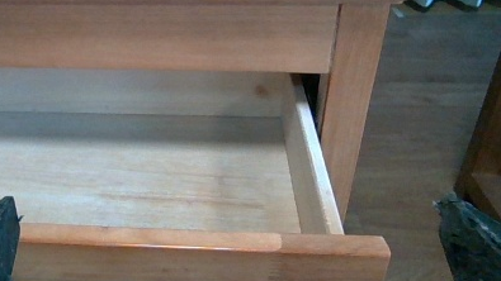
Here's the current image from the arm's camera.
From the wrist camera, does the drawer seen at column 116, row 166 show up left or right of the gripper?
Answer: Left
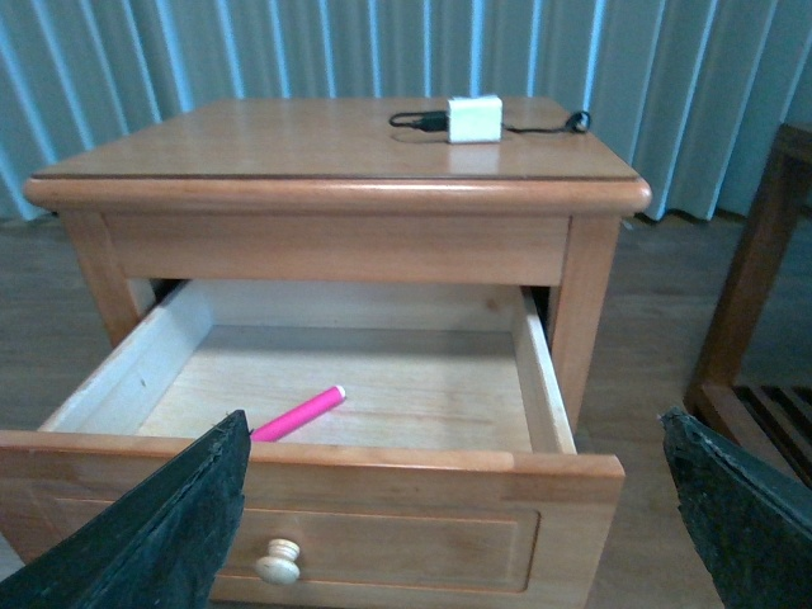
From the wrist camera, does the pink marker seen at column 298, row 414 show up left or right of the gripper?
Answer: Left
